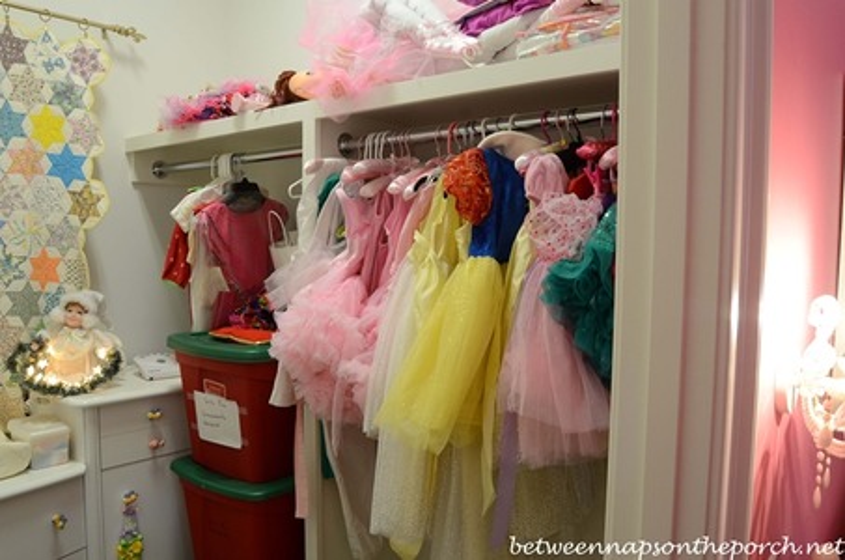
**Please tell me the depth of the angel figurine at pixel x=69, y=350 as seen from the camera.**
About 2.43 m.

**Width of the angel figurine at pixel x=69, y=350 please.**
About 0.28 m.

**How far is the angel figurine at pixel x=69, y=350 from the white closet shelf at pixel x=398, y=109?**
About 1.35 m.

